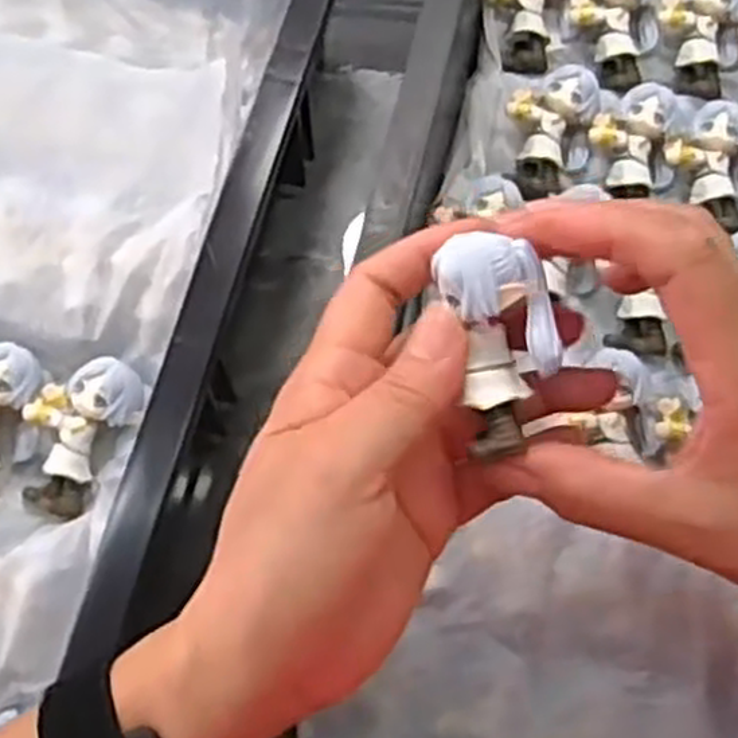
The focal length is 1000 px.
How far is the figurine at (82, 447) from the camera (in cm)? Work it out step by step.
Opposite edges: (116, 358), (31, 509)
True span ≈ 6.8 cm
Span in pixels = √((116 − 31)² + (509 − 358)²) = 173 px
Depth = focal length × true span ÷ span in pixels = 1000 × 6.8 ÷ 173 = 39.3 cm
